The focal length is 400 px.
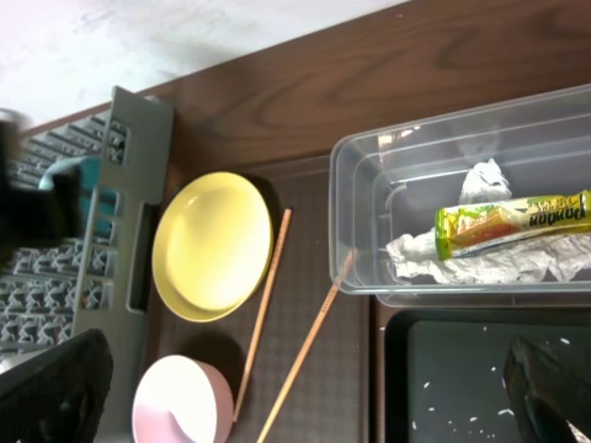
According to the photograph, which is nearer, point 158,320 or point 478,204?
point 478,204

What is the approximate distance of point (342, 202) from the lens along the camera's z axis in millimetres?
332

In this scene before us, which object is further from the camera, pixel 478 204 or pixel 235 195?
pixel 235 195

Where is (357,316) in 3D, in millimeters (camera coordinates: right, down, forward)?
(62, 94, 395)

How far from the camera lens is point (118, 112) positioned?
20.98 inches

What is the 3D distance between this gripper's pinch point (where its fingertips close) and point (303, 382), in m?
0.337

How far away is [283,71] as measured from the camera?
52.7 cm

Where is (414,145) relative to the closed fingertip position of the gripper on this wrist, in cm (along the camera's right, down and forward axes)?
(10.3, -10.1, 25.4)

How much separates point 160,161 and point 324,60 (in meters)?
0.274

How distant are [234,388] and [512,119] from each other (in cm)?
38.3

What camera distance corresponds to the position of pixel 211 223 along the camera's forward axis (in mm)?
521

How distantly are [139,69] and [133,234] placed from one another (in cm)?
26.8

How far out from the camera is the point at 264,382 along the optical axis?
0.428m

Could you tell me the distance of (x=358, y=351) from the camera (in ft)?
1.263

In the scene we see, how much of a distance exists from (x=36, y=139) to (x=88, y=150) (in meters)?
0.106

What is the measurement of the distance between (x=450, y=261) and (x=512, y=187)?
3.46 inches

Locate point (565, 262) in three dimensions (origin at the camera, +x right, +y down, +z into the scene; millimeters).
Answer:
(209, 32, 303)

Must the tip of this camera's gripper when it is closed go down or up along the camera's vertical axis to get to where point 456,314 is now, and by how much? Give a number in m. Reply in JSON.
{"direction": "down", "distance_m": 0.048}

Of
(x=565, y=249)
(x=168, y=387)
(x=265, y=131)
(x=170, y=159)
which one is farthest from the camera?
(x=170, y=159)

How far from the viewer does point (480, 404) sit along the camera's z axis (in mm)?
326

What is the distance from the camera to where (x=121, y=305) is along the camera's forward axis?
0.509 m

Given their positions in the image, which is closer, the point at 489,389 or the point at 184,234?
the point at 489,389

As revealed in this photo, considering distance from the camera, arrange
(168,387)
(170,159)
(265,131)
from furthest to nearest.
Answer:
(170,159) → (265,131) → (168,387)

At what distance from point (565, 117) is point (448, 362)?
8.83 inches

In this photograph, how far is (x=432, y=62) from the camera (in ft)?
1.393

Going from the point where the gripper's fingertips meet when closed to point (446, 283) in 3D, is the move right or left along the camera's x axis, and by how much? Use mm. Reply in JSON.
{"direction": "right", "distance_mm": 127}

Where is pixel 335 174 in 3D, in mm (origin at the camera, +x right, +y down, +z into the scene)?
(34, -40, 333)
